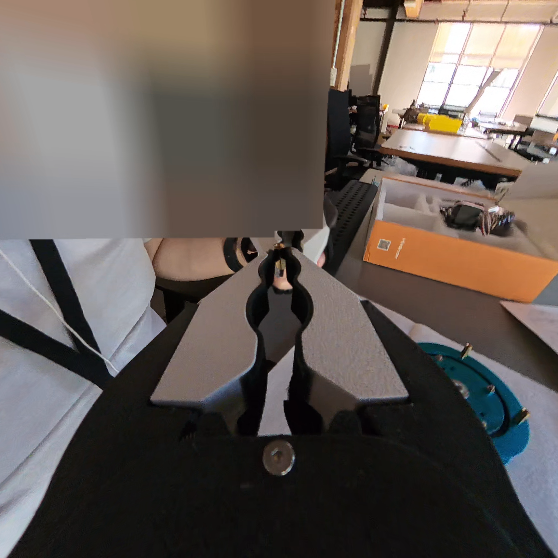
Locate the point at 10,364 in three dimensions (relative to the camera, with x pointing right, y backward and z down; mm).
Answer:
(-185, -187, 59)

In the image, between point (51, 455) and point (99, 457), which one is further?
point (51, 455)

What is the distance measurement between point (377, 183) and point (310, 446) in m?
1.040

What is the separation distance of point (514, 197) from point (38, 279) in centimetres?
88.9

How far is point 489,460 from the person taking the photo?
53 mm

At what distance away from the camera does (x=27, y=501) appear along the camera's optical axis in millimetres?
204

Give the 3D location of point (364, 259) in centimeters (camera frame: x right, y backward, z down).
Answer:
(16.4, -49.2, -3.7)

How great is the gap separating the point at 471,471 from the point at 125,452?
0.070 m

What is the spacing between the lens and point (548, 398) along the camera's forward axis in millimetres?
291

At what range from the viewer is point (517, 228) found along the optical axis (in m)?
0.501

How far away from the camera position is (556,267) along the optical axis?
0.389 m

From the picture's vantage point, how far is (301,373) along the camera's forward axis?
0.235ft

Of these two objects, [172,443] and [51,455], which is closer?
[172,443]

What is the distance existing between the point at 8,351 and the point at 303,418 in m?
0.234

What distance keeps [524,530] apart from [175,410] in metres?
0.070

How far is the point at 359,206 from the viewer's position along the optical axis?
2.258 feet

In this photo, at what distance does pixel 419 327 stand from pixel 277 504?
0.377 m

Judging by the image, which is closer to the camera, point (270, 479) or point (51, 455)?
point (270, 479)

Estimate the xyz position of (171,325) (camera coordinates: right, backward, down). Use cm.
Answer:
(-3.5, -8.7, 1.5)

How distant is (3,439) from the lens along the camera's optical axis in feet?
0.609

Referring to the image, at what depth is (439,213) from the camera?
0.555 m
